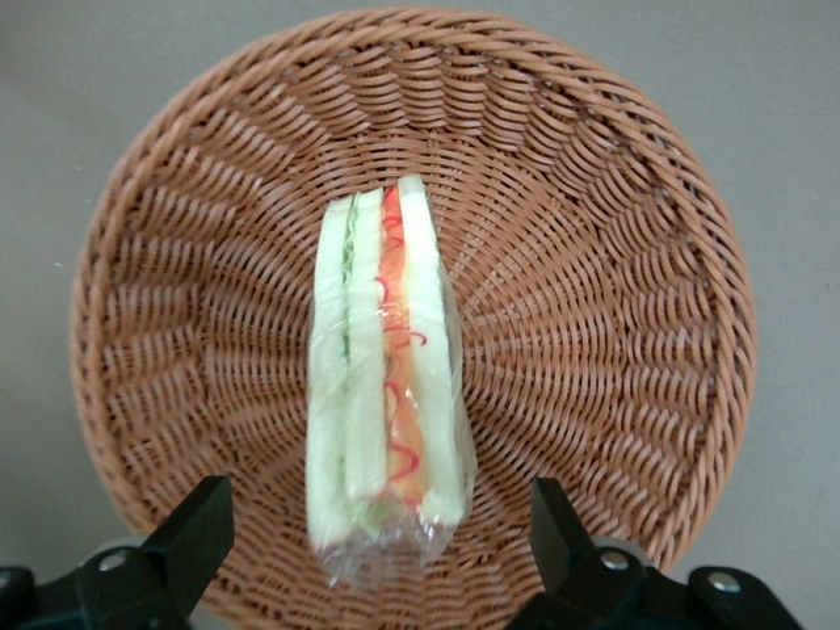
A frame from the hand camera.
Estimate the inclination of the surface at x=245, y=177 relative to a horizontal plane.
around 55°

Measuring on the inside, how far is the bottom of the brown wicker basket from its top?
around 48 millimeters

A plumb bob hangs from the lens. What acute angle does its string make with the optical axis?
around 8°

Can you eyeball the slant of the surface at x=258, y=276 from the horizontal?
around 6°

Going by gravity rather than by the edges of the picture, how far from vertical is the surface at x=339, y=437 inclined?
around 51°

